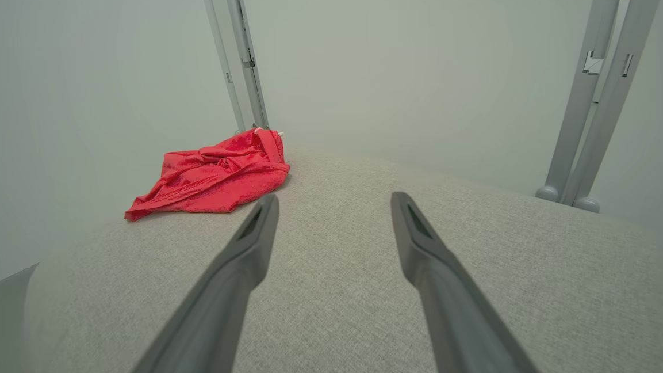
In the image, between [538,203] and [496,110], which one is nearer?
[538,203]

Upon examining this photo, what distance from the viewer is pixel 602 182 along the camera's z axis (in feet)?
1.722

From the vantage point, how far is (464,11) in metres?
0.563

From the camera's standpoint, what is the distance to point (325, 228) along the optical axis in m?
0.324

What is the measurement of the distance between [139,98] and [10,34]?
1.062 ft

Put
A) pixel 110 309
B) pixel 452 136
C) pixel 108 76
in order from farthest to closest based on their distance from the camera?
1. pixel 108 76
2. pixel 452 136
3. pixel 110 309

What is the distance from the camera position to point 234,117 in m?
1.122

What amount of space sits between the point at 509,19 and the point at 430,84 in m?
0.194

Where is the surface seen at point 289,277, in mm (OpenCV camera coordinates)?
(-39, 86, 268)

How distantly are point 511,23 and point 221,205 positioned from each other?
60.5 cm

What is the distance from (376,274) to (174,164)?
354 mm

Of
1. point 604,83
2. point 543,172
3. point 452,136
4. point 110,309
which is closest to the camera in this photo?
point 110,309

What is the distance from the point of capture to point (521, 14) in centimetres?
50.5

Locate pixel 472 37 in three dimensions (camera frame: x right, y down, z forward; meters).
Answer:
(0.290, -0.306, 0.574)

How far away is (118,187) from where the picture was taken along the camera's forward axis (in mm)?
900

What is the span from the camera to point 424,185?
39.7cm

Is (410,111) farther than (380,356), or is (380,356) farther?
(410,111)

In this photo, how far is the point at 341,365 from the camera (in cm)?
19.7

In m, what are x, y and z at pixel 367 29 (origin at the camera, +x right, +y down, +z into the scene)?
(0.094, -0.406, 0.719)

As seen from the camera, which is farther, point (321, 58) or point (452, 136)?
point (321, 58)

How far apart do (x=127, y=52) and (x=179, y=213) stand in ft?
2.387

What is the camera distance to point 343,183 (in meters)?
0.416

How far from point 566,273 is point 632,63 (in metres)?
0.432
